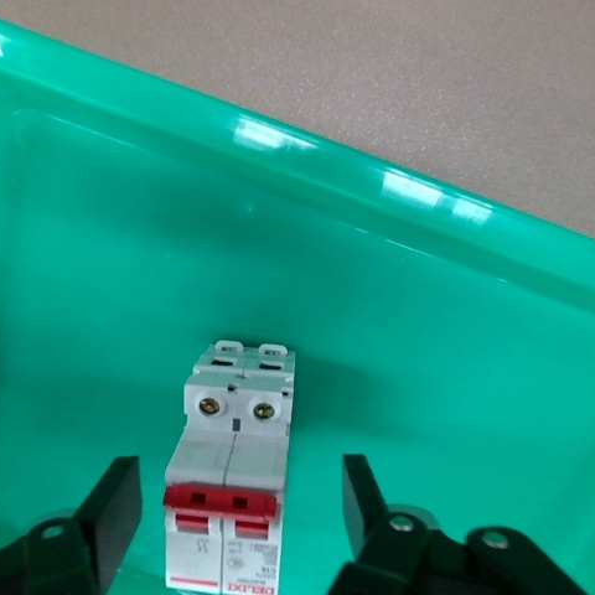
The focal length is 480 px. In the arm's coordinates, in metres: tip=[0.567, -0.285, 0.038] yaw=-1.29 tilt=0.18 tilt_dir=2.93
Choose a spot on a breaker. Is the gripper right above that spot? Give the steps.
Breaker: pixel (229, 493)
Spot straight below the gripper: (240, 474)
Error right in the image: about 0.002 m
Error up in the image: about 0.014 m (measured in the arm's xy plane; from this camera angle, the point appears below the landing spot)
Image right, in the arm's axes = (cos(yaw), sin(yaw)) = (cos(-1.29), sin(-1.29)) = (0.277, -0.961)
Image up, in the arm's axes = (-sin(yaw), cos(yaw)) = (0.961, 0.277)
Move = error right * image right + error up * image up = 0.002 * (0.277, -0.961) + 0.014 * (0.961, 0.277) = (0.014, 0.002) m
New position = tip + move = (0.567, -0.285) + (0.014, 0.002) = (0.581, -0.283) m
Distance to move = sqrt(0.014^2 + 0.002^2) = 0.014 m
Lined up (within 0.02 m)? 0.014 < 0.02, so yes
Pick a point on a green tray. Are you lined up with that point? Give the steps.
Green tray: pixel (60, 248)
Spot straight below the gripper: (240, 474)
Error right in the image: about -0.076 m
Error up in the image: about 0.071 m
Image right, in the arm's axes = (cos(yaw), sin(yaw)) = (cos(-1.29), sin(-1.29)) = (0.277, -0.961)
Image up, in the arm's axes = (-sin(yaw), cos(yaw)) = (0.961, 0.277)
Move = error right * image right + error up * image up = -0.076 * (0.277, -0.961) + 0.071 * (0.961, 0.277) = (0.047, 0.093) m
New position = tip + move = (0.567, -0.285) + (0.047, 0.093) = (0.614, -0.192) m
Distance to move = sqrt(0.047^2 + 0.093^2) = 0.104 m
Lined up (within 0.02 m)? 0.104 >= 0.02, so no
